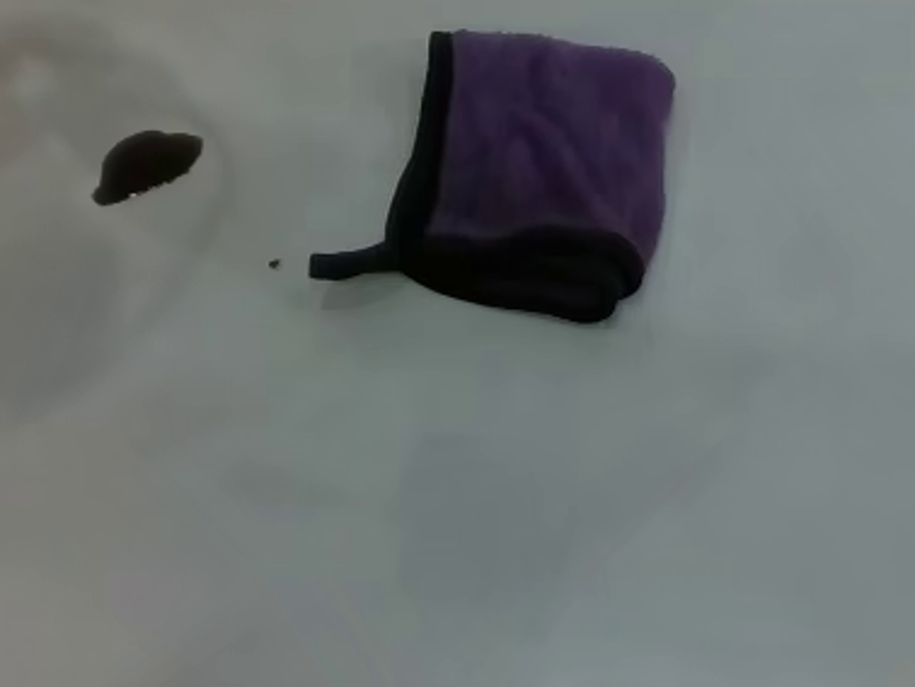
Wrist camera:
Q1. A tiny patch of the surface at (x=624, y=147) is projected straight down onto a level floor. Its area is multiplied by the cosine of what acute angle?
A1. 24 deg.

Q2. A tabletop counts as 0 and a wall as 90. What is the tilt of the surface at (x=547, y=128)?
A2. 4 deg.

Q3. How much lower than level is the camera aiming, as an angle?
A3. 57 deg.

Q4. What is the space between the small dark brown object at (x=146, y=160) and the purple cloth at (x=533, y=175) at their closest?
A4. 8 centimeters.

